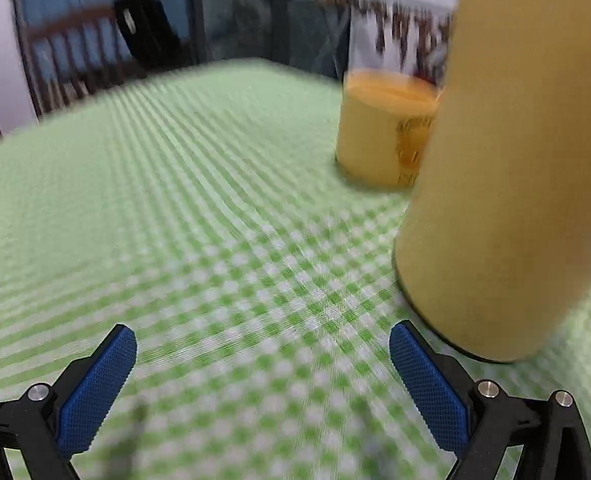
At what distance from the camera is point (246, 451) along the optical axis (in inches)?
4.53

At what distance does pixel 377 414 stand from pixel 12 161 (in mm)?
497

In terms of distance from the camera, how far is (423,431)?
12.3 centimetres

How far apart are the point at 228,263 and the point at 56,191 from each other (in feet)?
0.69

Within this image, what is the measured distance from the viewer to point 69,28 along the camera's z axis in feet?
1.97

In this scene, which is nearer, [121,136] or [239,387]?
[239,387]

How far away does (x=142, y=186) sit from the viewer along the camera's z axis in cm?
24.7

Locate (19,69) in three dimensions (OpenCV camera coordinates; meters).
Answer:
(-1.451, -0.927, 0.985)

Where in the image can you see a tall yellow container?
(529, 153)

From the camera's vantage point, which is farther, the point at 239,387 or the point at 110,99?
the point at 110,99

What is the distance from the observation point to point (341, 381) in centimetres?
14.3

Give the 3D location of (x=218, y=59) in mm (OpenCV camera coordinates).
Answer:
(-500, -1244, 1852)

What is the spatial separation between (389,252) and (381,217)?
36 millimetres

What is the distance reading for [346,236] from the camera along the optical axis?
0.709ft

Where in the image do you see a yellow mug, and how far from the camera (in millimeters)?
(387, 133), 227 millimeters

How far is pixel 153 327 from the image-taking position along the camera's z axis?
0.16 meters

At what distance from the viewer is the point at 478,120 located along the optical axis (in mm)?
104

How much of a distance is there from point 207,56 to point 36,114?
116.5 centimetres

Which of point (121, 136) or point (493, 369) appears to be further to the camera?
point (121, 136)
